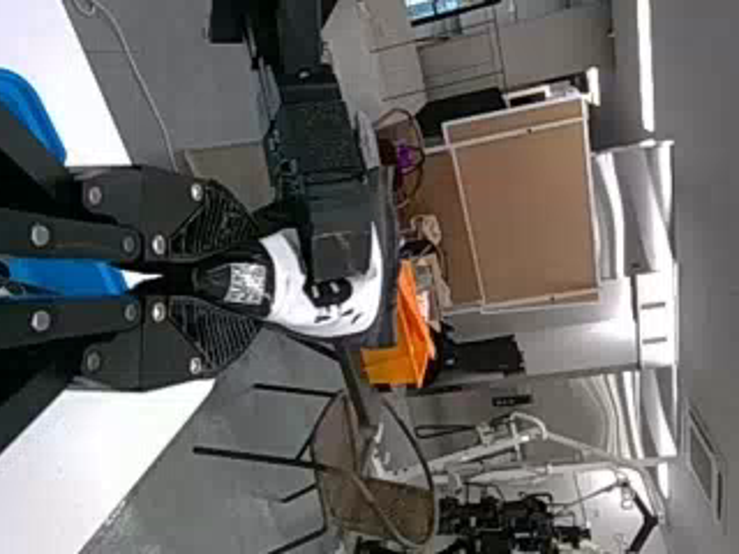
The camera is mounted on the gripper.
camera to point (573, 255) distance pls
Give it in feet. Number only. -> 11.7
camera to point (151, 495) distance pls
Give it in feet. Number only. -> 5.5
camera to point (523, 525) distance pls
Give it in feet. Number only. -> 8.7
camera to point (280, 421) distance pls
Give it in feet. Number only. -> 8.3
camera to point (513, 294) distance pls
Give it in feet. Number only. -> 12.2
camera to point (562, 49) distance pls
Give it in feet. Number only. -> 17.6
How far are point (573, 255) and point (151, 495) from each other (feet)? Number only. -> 9.9
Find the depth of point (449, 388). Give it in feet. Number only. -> 16.6
